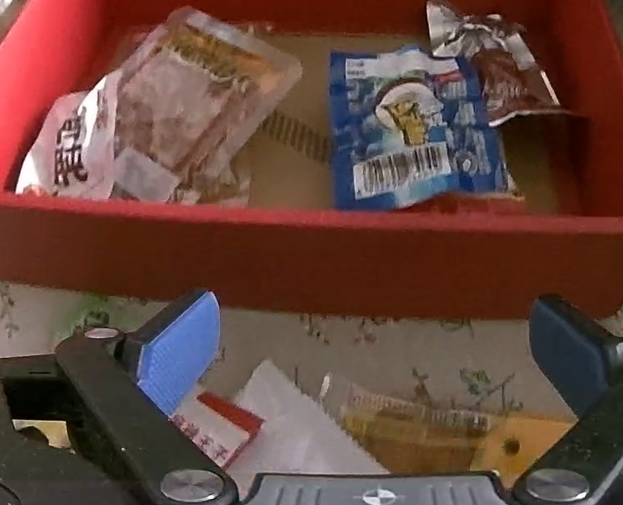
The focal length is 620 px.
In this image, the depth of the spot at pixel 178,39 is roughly 29.3 cm.
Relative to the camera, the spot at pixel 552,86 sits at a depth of 27.2 cm.
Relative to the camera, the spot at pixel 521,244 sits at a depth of 18.7 cm.
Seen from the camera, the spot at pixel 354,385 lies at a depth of 23.1 cm.
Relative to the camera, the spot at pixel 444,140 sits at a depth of 24.1 cm.
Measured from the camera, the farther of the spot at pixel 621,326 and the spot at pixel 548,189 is the spot at pixel 548,189.
